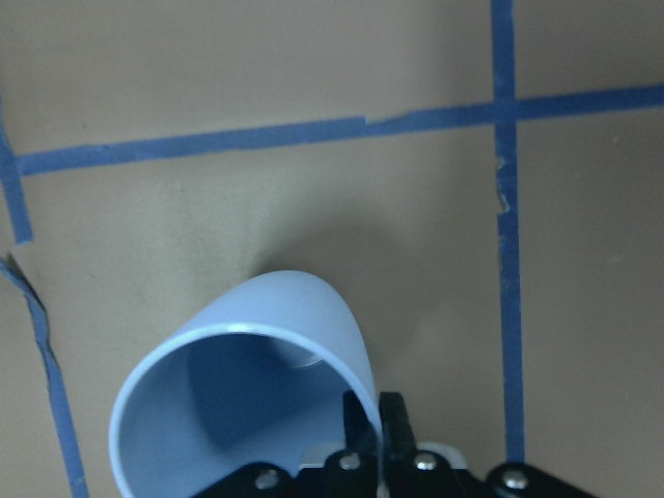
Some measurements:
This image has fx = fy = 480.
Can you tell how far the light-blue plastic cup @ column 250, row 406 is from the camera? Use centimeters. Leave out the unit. 21.8
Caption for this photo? Gripper at a light-blue cup's rim
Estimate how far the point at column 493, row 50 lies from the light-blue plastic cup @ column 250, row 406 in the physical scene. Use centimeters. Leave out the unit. 19.4
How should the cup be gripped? Gently, by its rim
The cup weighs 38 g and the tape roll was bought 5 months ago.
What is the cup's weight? 38 g
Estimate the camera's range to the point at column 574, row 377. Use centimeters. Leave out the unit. 24.6
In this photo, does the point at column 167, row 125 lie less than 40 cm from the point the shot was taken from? yes
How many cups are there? There is one cup.
